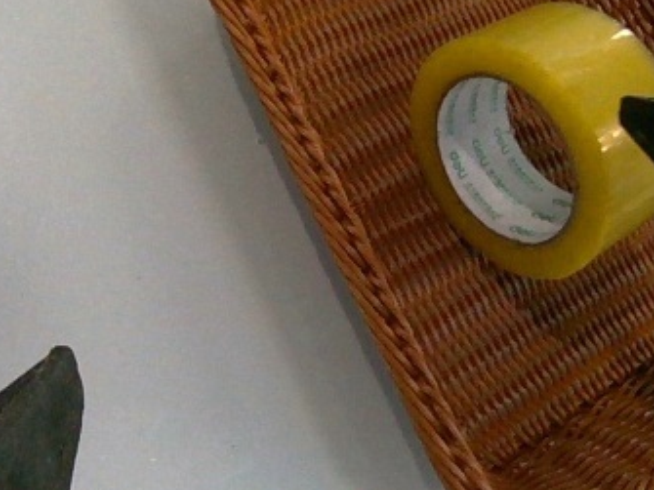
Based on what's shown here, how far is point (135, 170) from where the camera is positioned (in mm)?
357

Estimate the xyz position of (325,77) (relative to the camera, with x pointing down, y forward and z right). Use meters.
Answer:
(-0.085, 0.391, -0.001)

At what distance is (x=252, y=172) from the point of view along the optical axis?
0.373m

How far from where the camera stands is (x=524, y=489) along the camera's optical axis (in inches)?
13.35

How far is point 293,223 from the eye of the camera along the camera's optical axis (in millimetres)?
371

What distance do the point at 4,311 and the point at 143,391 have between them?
2.61 inches

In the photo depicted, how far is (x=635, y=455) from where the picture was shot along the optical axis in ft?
1.114

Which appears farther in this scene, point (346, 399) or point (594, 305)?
point (594, 305)

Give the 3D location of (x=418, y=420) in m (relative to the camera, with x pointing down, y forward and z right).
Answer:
(0.067, 0.299, 0.035)

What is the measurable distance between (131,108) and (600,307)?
0.254m

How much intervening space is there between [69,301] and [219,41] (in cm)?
14.9

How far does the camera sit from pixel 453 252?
384 mm

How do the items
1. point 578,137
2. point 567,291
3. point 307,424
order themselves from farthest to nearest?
point 567,291 > point 307,424 > point 578,137

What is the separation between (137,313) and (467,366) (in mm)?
154

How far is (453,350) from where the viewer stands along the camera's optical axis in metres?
0.369

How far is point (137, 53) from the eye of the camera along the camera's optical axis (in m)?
0.374

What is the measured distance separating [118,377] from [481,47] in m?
0.204

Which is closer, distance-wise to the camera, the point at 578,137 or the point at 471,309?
the point at 578,137

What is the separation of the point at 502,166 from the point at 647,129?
0.099 metres

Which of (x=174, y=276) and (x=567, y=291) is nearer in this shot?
(x=174, y=276)

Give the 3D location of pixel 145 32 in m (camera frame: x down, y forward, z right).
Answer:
(-0.105, 0.378, -0.089)

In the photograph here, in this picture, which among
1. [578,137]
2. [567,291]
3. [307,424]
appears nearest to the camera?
[578,137]

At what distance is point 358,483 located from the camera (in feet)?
1.130
